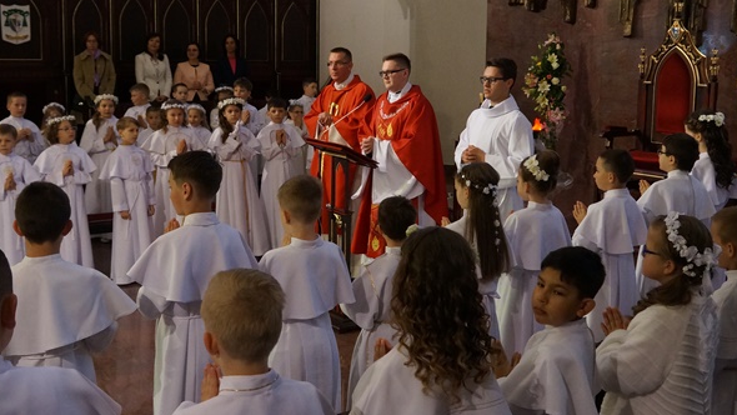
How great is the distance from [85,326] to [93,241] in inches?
292

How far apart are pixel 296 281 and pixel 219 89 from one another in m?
9.21

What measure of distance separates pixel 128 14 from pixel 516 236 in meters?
10.4

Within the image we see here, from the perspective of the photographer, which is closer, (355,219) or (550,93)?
(355,219)

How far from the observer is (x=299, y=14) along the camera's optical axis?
15.7 m

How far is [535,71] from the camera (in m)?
12.1

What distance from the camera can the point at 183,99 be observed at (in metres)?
12.5

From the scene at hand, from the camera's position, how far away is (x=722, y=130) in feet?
23.0

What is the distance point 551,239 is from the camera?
5.52 m

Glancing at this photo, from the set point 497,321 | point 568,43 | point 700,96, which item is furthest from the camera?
point 568,43

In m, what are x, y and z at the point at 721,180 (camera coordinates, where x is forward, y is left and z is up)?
(6.88, -2.62, 0.20)

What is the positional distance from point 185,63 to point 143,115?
2.99 meters

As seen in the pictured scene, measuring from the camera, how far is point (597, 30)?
1245 centimetres

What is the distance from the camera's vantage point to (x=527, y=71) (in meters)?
12.7

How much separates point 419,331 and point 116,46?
1233 centimetres

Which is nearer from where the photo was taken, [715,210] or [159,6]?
[715,210]

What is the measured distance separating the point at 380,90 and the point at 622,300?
1122cm

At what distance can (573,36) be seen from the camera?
1292 cm

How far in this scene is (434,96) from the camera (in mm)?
16992

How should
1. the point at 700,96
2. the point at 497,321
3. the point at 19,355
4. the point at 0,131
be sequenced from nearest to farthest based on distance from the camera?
the point at 19,355
the point at 497,321
the point at 0,131
the point at 700,96

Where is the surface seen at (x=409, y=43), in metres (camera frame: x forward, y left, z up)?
(17.05, -0.75, 3.05)

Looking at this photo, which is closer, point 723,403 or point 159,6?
point 723,403

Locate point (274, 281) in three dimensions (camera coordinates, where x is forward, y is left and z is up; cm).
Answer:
(268, 27, -21)
